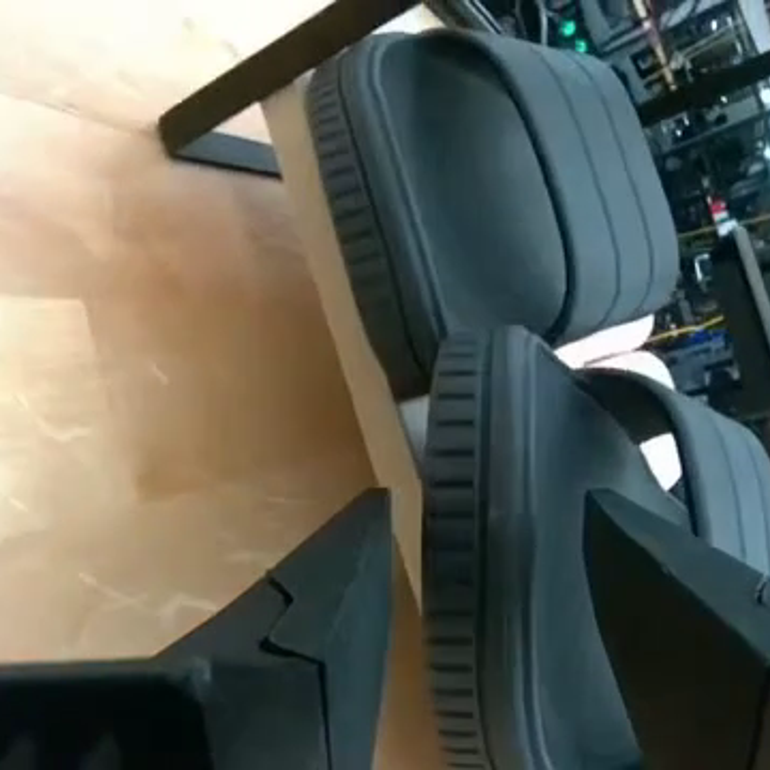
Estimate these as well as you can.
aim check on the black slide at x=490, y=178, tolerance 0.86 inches No
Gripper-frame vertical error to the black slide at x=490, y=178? Up 1.8 inches
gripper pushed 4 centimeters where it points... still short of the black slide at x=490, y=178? Yes
